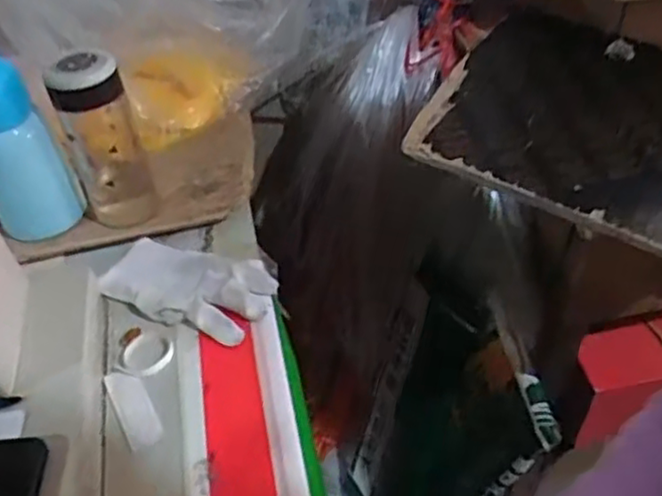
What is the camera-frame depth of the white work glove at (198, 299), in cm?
64.9
